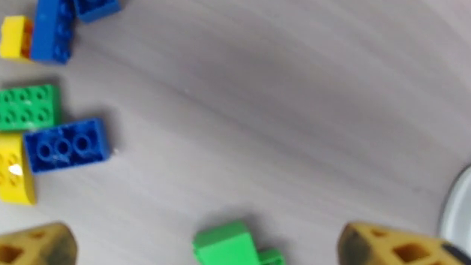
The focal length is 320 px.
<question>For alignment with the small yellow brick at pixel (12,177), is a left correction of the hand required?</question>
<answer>yes</answer>
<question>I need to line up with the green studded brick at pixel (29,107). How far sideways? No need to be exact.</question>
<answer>left 14 centimeters</answer>
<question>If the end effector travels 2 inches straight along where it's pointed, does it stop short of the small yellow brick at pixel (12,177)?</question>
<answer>yes</answer>
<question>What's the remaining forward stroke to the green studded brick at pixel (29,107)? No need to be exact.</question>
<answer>around 12 centimeters</answer>
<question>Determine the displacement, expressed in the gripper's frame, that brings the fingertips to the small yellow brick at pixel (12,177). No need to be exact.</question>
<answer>left 16 centimeters, down 7 centimeters and forward 9 centimeters</answer>
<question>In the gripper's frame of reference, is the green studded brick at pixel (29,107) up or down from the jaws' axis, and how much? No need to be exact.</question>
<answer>down 2 centimeters</answer>
